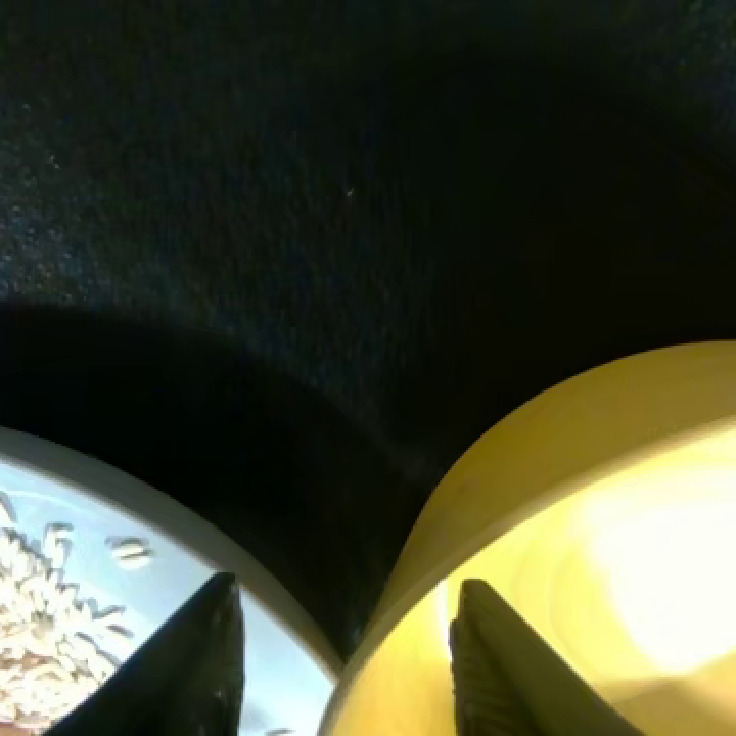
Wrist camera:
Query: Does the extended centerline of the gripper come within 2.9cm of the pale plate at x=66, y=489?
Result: no
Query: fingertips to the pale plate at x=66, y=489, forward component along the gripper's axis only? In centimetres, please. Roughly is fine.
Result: Around 2cm to go.
